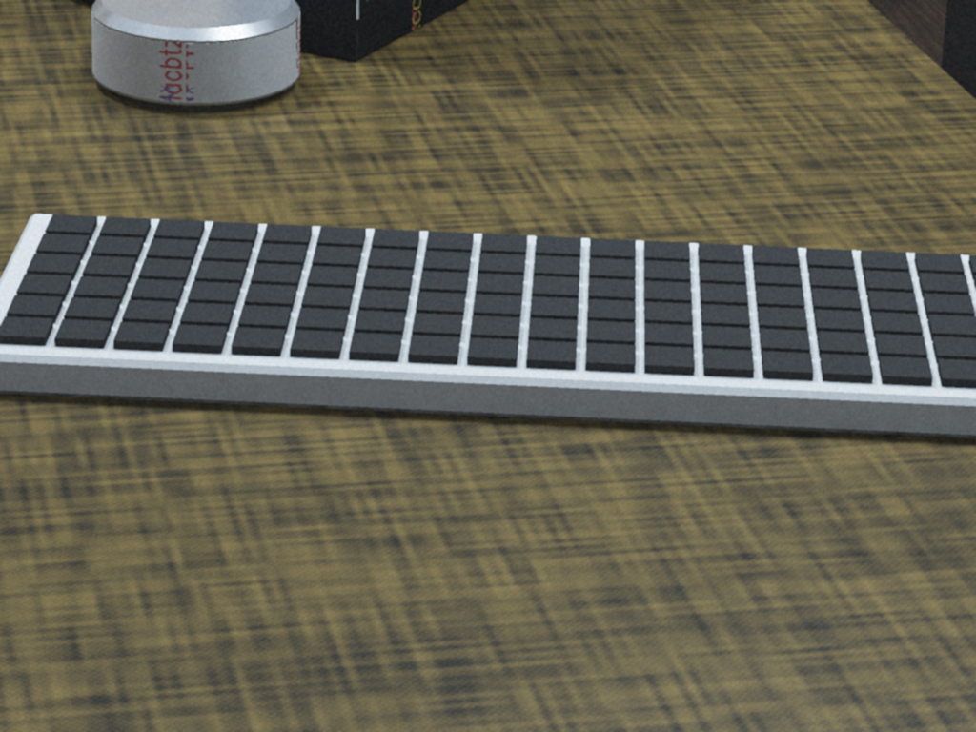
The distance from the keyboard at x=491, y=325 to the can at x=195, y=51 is 10.9in.
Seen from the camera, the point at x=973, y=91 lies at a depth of 78.6in.
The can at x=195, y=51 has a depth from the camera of 50.9in.
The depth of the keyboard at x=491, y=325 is 42.0in.
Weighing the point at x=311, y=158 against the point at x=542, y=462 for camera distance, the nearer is the point at x=542, y=462.
